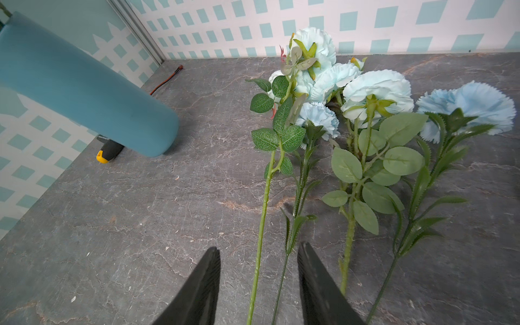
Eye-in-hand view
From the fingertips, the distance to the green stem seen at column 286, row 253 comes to 12.0 cm.
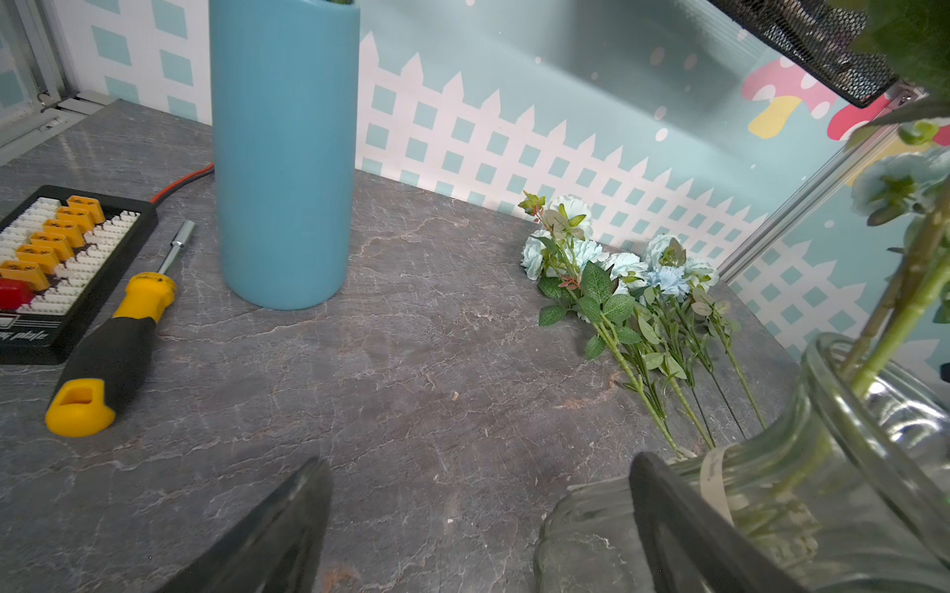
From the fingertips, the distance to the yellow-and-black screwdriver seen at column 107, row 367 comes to 23.1 cm.
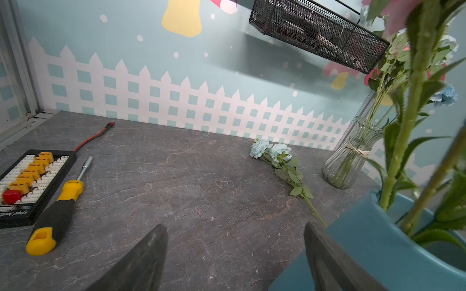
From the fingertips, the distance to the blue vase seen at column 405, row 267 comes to 11.5 cm.
